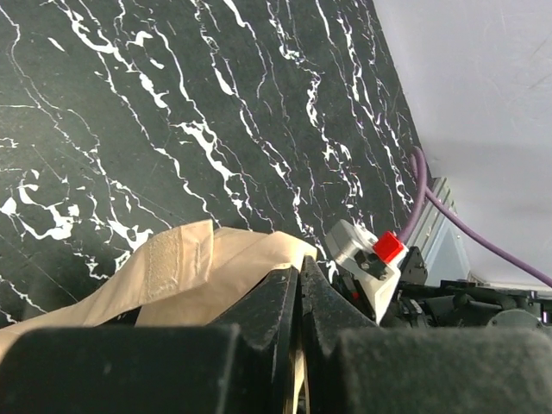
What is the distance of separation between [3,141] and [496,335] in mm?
269

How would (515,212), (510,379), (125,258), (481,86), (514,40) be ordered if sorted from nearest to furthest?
(510,379) < (125,258) < (514,40) < (481,86) < (515,212)

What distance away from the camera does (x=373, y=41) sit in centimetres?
54.4

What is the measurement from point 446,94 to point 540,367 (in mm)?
652

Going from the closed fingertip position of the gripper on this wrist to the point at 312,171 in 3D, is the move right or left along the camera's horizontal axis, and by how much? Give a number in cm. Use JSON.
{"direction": "right", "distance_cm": 3.4}

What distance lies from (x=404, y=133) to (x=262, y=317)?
0.583 metres

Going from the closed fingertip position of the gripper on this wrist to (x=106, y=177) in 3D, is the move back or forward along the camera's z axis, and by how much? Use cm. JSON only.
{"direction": "forward", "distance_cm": 11.7}

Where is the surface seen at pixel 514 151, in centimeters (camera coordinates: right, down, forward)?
(39.5, -9.2, 58.8)

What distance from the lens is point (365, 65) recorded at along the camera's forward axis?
523 mm

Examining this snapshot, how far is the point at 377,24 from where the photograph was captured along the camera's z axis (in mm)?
555

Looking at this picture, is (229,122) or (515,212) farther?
(515,212)

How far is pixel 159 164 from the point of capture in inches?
11.58

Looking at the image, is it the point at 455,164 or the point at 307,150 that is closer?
the point at 307,150

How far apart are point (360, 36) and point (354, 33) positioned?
0.055 feet

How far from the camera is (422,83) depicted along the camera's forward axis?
60.3 centimetres

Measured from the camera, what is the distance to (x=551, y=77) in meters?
0.498

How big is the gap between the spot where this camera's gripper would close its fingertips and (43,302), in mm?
177

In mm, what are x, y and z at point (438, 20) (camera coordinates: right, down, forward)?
(241, -277, 535)

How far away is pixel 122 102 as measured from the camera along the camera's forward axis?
277mm

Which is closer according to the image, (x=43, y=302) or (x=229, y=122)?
(x=43, y=302)

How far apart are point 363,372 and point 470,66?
2.088 ft

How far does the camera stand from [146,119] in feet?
0.947

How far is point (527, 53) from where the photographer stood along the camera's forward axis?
1.634ft

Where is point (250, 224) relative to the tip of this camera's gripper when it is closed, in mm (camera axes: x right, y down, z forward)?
(-32, -2, 208)

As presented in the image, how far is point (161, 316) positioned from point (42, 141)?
152mm

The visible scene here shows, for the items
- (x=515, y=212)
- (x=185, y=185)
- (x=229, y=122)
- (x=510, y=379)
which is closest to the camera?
(x=510, y=379)

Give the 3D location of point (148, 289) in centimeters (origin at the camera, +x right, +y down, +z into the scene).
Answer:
(-5.3, 3.4, 15.9)
